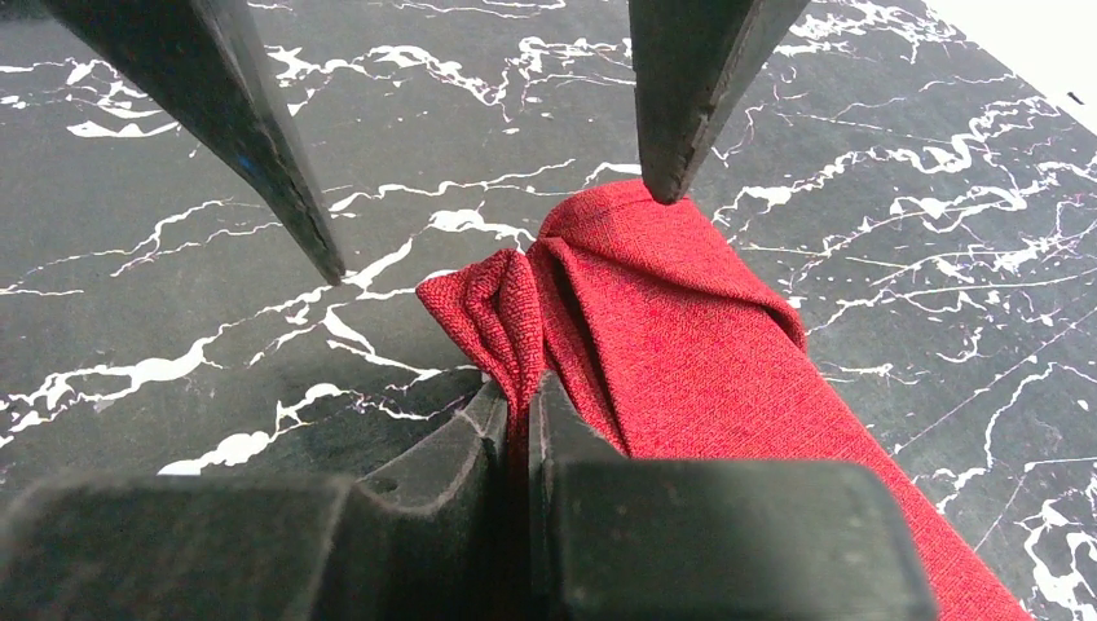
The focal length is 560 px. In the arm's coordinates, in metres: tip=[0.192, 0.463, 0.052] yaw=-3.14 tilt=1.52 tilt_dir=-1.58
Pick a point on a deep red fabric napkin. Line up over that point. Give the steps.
Deep red fabric napkin: at (630, 304)
Spot straight below the gripper: (519, 382)
Offset right in the image ≈ 0.042 m
Offset up in the image ≈ 0.046 m
Image right, in the arm's axes = (cos(yaw), sin(yaw)) = (cos(-3.14), sin(-3.14)) = (-1.000, -0.002)
Image up, in the arm's axes = (-sin(yaw), cos(yaw)) = (0.002, -1.000)
Move = offset right × image right + offset up × image up = 0.042 × (-1.000, -0.002) + 0.046 × (0.002, -1.000) = (-0.042, -0.046) m
Goal = tip + move = (0.192, 0.463) + (-0.042, -0.046) = (0.150, 0.417) m
Distance to move = √((-0.042)² + (-0.046)²) = 0.062 m
Lined up before the move (within 0.02 m)? 0.062 ≥ 0.02, so no
